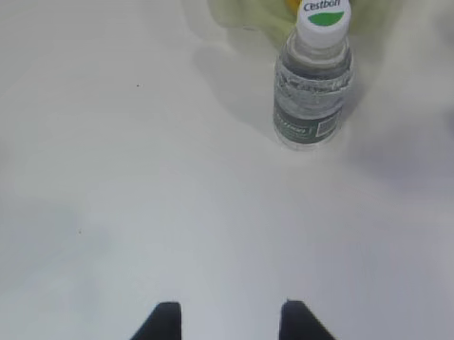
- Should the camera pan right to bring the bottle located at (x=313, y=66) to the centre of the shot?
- yes
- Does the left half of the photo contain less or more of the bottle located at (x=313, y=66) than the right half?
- less
